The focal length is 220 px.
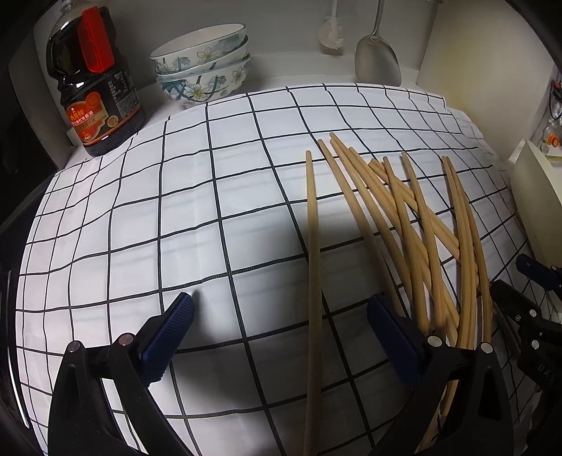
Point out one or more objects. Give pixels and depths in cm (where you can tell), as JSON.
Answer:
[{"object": "brush", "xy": [332, 33]}, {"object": "hanging metal spatula", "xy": [378, 63], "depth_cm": 22.1}, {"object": "single chopstick", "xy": [312, 266], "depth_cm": 12.7}, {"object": "dark sauce bottle", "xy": [94, 87]}, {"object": "checked cloth", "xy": [197, 218], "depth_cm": 14.3}]

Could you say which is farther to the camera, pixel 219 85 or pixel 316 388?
pixel 219 85

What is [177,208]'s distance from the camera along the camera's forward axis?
0.147 metres

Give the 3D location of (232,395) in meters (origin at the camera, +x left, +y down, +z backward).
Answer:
(0.025, 0.084, -0.088)

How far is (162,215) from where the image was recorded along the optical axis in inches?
5.67

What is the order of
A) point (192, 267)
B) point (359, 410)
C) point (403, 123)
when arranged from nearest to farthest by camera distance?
point (359, 410) → point (192, 267) → point (403, 123)

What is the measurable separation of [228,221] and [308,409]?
0.125 metres

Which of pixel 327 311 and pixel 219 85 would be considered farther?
pixel 219 85

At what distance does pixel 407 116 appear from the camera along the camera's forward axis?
0.222 meters

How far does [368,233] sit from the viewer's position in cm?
13.8

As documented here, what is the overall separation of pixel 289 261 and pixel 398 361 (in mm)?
82

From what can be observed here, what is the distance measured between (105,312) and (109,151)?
204 mm

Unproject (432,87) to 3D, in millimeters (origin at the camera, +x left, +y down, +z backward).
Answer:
(-339, -330, -304)

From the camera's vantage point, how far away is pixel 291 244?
0.438 ft

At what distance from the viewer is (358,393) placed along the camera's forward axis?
0.088m

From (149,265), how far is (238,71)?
21.8cm

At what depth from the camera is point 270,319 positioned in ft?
0.362

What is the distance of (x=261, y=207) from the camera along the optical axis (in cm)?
14.7
